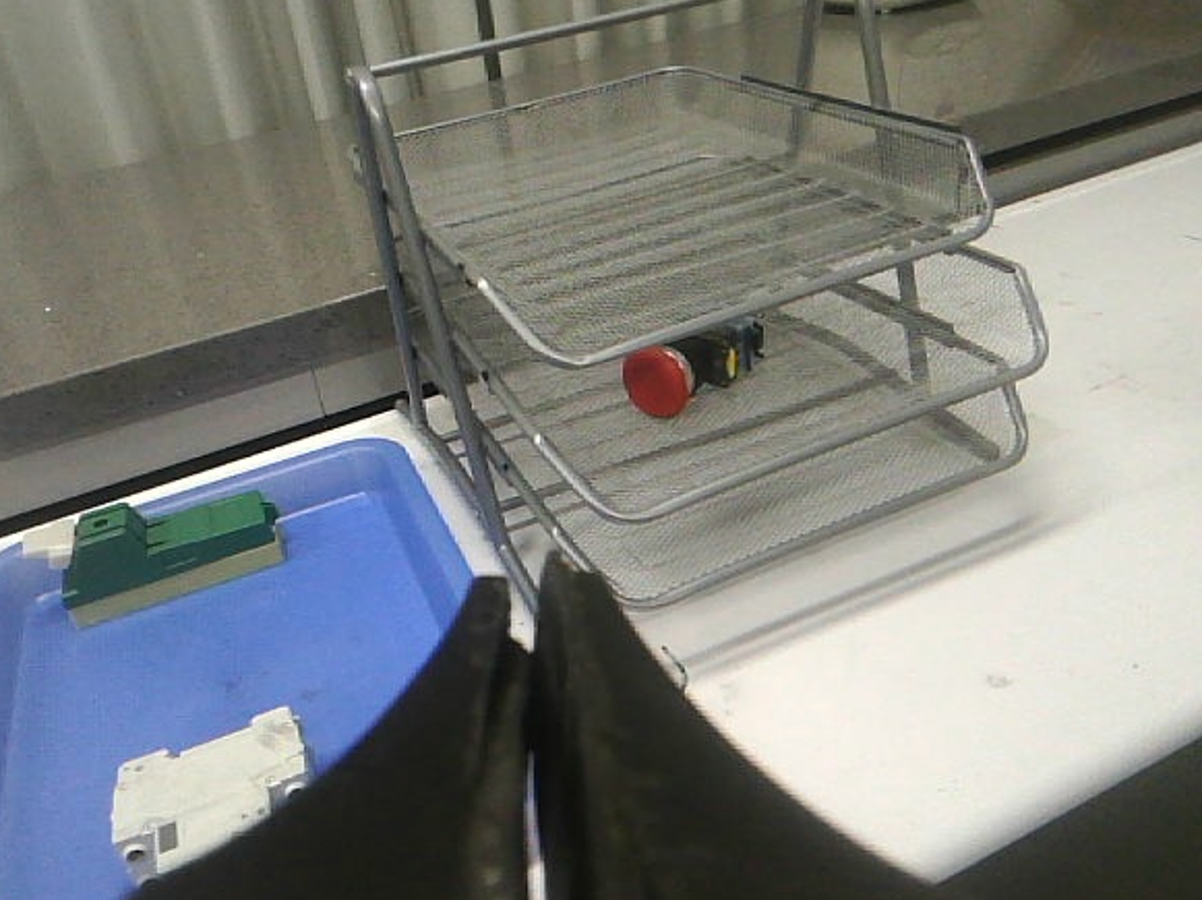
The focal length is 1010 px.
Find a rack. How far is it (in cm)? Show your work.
Pixel: (569, 232)
Opposite edges: (401, 359), (984, 229)
Apparent size = sqrt((984 - 401)^2 + (359 - 229)^2) = 597 px
Actual size ≈ 35.2 cm
Distance from the camera = focal length * actual size / apparent size = 1010 * 35.2 / 597 = 59.6 cm
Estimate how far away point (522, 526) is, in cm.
59.8
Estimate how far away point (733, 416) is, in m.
0.645
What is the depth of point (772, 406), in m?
0.645
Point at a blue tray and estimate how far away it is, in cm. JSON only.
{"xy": [13, 870], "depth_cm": 43.4}
